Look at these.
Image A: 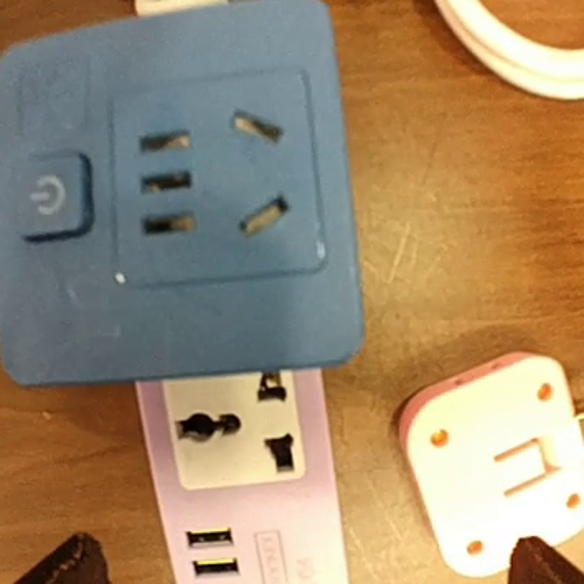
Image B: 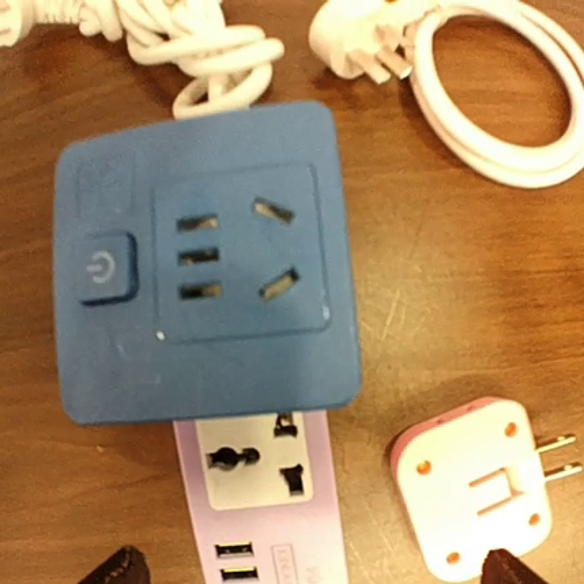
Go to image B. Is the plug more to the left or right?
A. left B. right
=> B
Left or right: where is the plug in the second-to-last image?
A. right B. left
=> A
